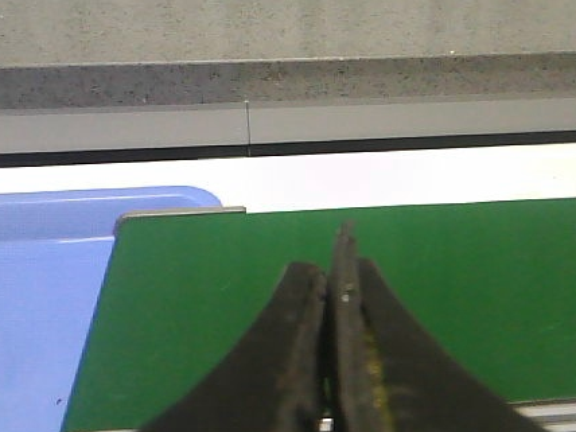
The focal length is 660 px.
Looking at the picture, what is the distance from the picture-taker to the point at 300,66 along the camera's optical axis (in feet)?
1.780

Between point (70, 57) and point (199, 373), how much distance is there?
331 mm

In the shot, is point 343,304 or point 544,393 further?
point 544,393

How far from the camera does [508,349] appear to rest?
32.2cm

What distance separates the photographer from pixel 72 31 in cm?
58.6

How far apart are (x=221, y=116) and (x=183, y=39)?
7.4 cm

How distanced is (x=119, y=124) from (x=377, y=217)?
0.271 m

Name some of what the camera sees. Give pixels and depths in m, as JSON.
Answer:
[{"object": "green conveyor belt", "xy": [502, 288], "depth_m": 0.355}]

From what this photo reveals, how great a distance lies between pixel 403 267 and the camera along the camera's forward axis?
0.370 m

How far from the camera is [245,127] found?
581 mm

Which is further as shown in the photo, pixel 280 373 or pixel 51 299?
pixel 51 299

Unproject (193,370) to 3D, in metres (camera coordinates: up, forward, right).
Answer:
(-0.070, 0.316, -0.043)

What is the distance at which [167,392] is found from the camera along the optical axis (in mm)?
307

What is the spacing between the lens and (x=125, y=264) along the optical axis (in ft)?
1.224

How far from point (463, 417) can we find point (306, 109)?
517mm

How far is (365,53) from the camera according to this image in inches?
21.63

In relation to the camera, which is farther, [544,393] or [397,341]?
[544,393]

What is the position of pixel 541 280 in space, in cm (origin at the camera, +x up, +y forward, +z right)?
(-3.5, 35.8, 13.7)
